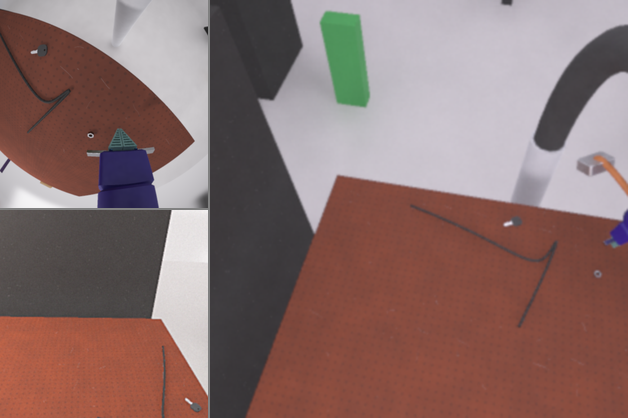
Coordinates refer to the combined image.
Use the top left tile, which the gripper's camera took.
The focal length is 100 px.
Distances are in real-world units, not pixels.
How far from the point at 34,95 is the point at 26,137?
0.615 feet

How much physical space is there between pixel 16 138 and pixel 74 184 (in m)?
0.374

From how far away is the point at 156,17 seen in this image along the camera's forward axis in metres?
0.663

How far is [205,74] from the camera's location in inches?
32.79

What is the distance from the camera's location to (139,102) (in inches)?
6.86

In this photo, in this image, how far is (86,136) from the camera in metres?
0.217

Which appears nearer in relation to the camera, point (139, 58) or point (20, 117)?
point (20, 117)

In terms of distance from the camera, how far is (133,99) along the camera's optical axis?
0.172 meters

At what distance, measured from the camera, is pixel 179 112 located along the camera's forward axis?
1121mm

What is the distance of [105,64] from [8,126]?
0.412 metres

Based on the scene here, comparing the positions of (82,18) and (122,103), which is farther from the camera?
(82,18)

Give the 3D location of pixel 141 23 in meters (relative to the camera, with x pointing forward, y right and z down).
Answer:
(0.719, 0.390, -0.833)

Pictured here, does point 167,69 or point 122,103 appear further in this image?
point 167,69

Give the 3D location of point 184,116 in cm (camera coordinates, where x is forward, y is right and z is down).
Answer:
(114.0, 122.9, 18.8)

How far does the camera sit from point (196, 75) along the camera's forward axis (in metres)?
0.875

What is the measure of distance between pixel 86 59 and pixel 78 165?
319 millimetres

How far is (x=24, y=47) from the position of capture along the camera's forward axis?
0.439ft
